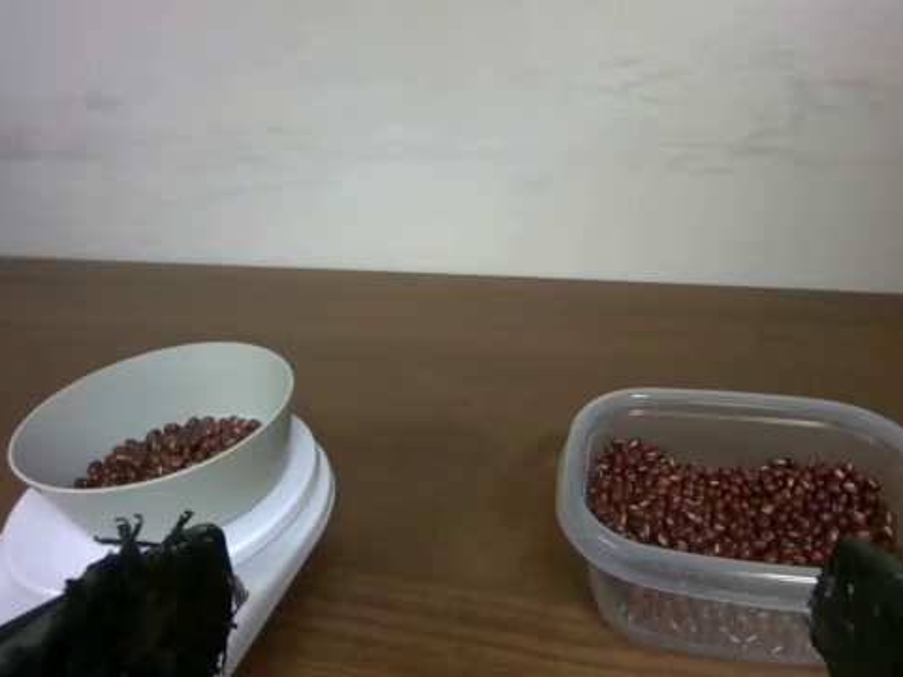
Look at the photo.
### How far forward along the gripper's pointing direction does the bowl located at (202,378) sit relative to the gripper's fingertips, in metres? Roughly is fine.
0.23

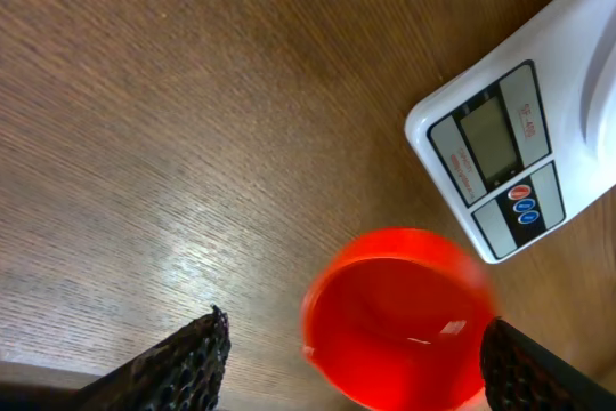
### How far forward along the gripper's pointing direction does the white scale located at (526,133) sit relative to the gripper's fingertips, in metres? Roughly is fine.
0.12

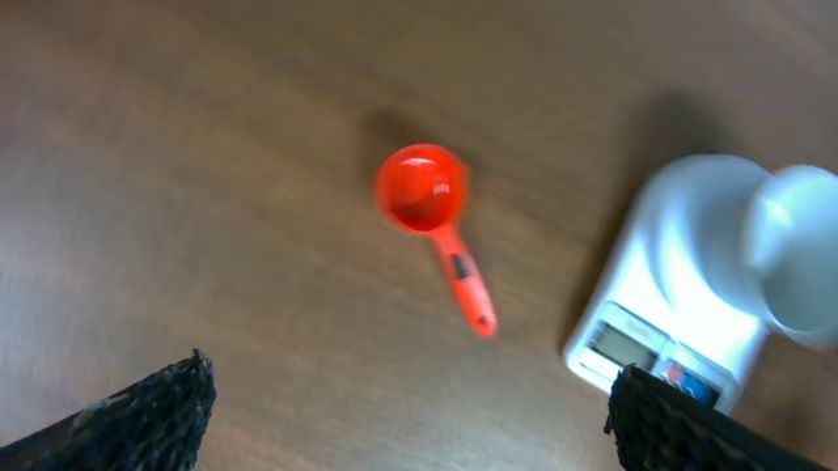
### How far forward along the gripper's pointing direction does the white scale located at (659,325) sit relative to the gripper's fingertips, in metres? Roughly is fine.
0.20

